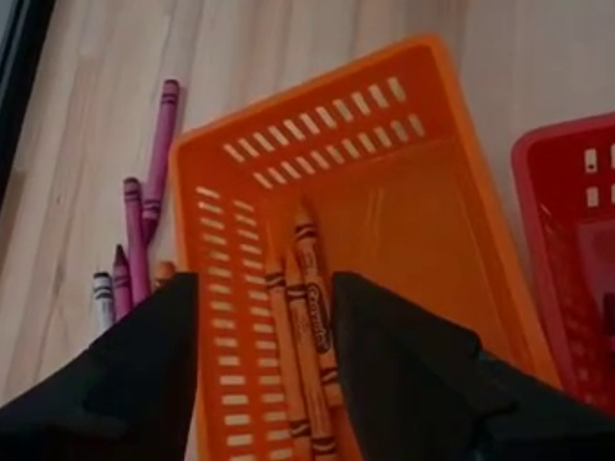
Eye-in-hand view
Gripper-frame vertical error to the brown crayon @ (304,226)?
43mm down

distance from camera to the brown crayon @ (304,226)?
254mm

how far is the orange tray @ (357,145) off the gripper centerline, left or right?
45mm to the right

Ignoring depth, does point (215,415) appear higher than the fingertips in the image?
no

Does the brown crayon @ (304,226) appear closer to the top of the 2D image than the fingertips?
yes

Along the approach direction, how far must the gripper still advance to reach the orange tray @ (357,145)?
137mm

